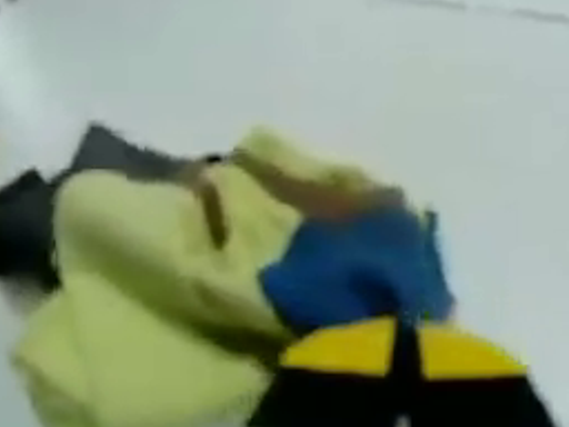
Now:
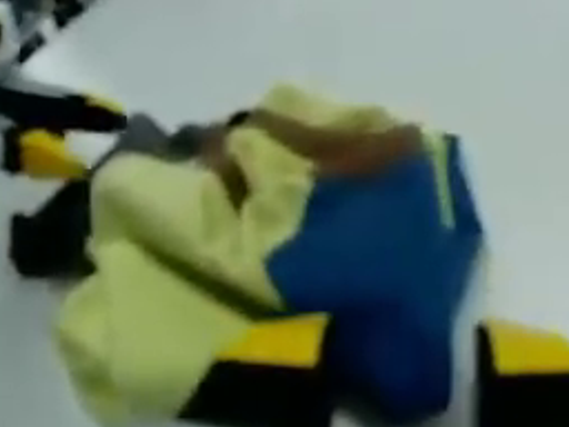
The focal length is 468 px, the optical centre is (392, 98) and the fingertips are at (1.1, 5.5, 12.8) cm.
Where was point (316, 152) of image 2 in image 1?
[296, 199]
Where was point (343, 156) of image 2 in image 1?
[322, 206]
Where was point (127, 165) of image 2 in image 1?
[94, 183]
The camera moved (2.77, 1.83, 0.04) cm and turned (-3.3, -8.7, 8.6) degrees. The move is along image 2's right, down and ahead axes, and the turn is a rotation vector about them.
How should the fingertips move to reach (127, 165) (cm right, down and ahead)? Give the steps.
Same point in image 1: (94, 183)
Lens distortion: too large to triangulate
Depth ≈ 20.4 cm
Right of the camera ≈ -13.2 cm
Down from the camera ≈ 3.3 cm
Offset = (right, down, depth) - fingertips = (-13.2, 3.3, 20.4) - (1.1, 5.5, 12.8) = (-14.3, -2.2, 7.6) cm
If I closed now, would that point be between the fingertips? no
